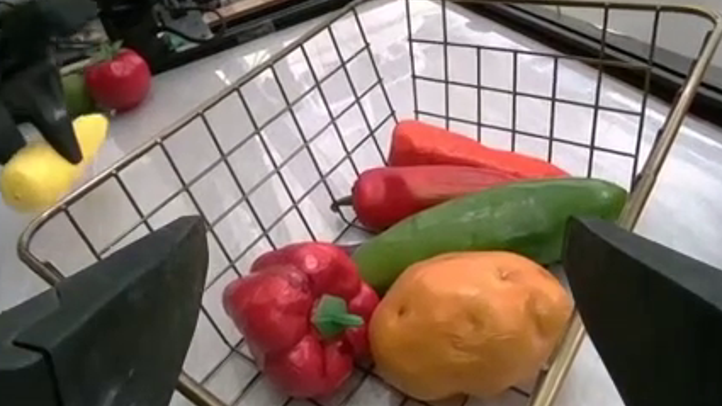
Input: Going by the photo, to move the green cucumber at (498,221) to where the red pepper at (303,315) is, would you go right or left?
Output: Left
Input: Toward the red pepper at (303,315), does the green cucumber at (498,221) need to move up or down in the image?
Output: Down
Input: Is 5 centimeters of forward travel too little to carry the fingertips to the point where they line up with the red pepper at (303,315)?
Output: Yes
